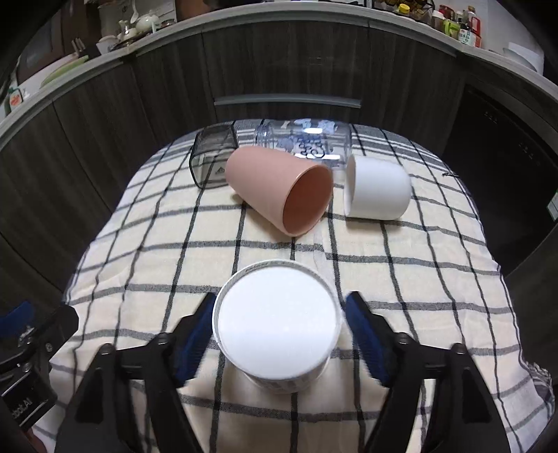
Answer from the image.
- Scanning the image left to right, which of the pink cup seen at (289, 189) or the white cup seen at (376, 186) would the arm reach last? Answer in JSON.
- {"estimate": "the white cup"}
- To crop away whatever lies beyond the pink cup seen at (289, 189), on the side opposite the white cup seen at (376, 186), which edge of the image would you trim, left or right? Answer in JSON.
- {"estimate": "left"}
